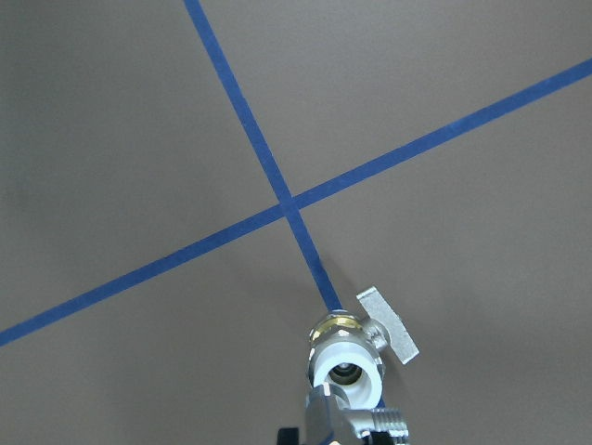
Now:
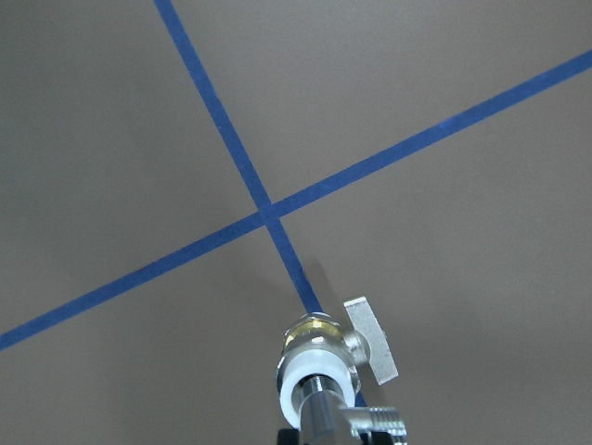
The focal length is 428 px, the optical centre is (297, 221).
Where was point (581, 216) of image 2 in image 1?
[581, 213]
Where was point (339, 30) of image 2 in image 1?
[357, 36]
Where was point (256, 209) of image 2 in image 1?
[277, 202]
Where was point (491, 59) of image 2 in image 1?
[499, 65]
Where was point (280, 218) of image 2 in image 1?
[300, 210]
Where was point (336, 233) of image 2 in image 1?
[352, 225]
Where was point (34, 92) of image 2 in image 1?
[71, 89]
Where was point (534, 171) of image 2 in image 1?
[537, 170]
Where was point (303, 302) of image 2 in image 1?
[320, 290]
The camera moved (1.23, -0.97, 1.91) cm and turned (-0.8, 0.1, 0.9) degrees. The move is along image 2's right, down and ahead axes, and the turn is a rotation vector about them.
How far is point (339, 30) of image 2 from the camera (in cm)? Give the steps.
Match in image 1: (357, 36)
Lens distortion: small
Without the rotation = (357, 36) rotated by (0.8, -0.1, -0.9) degrees = (354, 28)
Shift in x = 354 - 339 = 15 px
Pixels from centre = 354 - 297 = 57 px
Depth = (focal length * move right - pixels from centre * move ahead) / shift = (428 * 1.23 - 57 * 1.91) / 15 = (526.44 - 108.87) / 15 = 417.57 / 15 = 27.8 cm
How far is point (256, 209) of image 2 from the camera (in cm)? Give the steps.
Match in image 1: (277, 202)
Lens distortion: small
Without the rotation = (277, 202) rotated by (0.8, -0.1, -0.9) degrees = (276, 196)
Shift in x = 276 - 256 = 20 px
Pixels from centre = 276 - 297 = -21 px
Depth = (focal length * move right - pixels from centre * move ahead) / shift = (428 * 1.23 - (-21) * 1.91) / 20 = (526.44 - (-40.11)) / 20 = 566.55 / 20 = 28.3 cm
